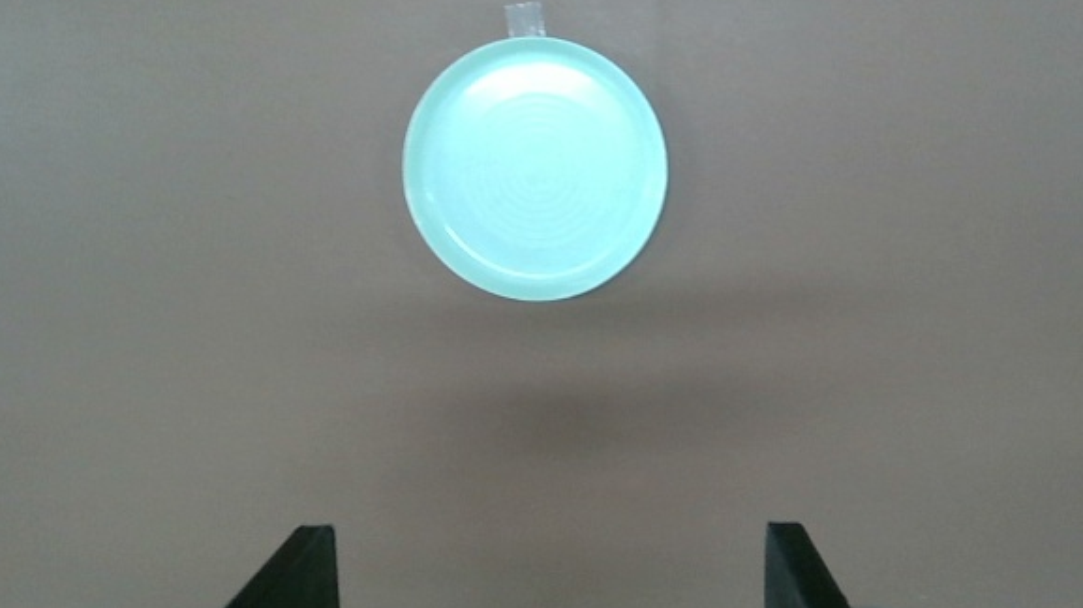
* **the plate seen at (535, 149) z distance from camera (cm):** 52.1
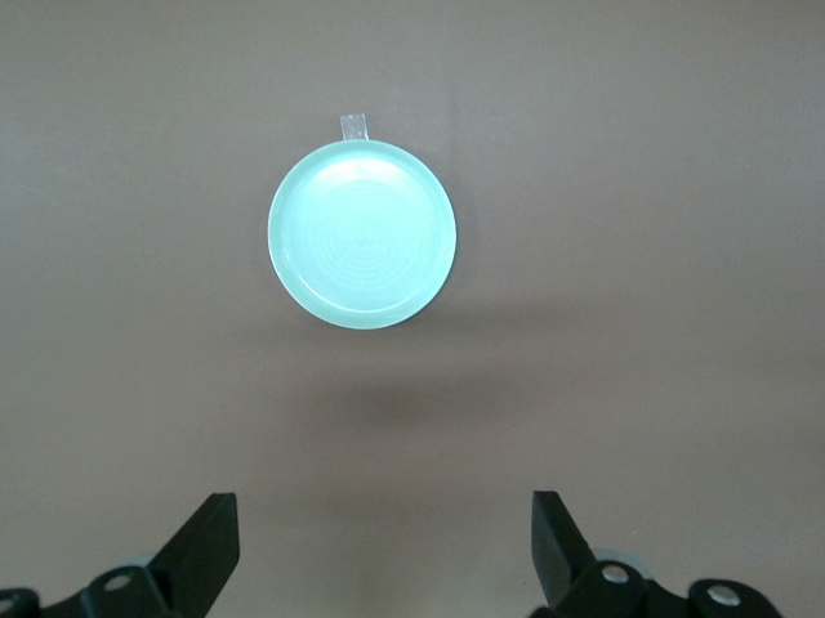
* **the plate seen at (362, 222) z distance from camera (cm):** 49.9
